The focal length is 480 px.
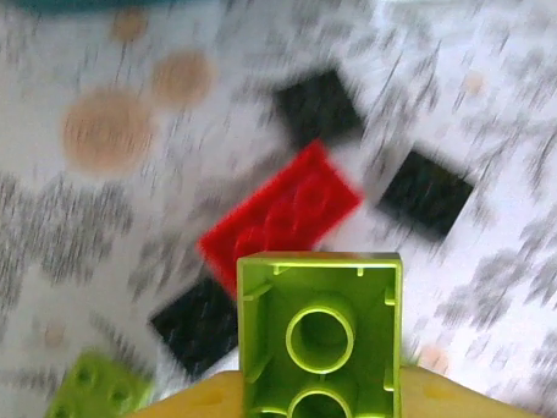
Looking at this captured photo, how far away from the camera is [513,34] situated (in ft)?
0.76

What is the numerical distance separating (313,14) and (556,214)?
0.495 feet

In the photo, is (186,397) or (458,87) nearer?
(186,397)

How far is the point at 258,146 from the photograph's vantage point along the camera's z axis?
222 mm

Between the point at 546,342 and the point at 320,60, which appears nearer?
the point at 546,342

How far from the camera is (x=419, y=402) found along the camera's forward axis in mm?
74

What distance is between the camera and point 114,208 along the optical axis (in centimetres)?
21.8

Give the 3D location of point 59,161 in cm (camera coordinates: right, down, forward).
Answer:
(-9.9, -2.1, 22.3)

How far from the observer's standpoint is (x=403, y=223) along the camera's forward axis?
20.1cm

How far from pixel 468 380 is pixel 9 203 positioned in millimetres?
216

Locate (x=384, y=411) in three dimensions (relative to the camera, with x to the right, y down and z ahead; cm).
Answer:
(2.0, 3.8, 8.6)

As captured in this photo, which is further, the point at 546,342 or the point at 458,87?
the point at 458,87

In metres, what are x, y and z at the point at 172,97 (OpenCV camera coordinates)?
(-0.049, -0.052, 0.228)

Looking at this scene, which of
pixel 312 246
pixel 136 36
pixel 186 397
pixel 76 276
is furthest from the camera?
pixel 136 36

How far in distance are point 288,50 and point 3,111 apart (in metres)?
0.14

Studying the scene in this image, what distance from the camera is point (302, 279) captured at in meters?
0.09

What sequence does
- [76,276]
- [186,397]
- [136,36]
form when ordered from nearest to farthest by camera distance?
[186,397] → [76,276] → [136,36]

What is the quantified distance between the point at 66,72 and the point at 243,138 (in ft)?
0.29

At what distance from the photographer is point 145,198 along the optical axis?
21.8cm

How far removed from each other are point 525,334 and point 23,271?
0.727 feet

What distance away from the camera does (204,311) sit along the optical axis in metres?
0.18

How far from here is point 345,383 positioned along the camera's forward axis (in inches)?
3.47
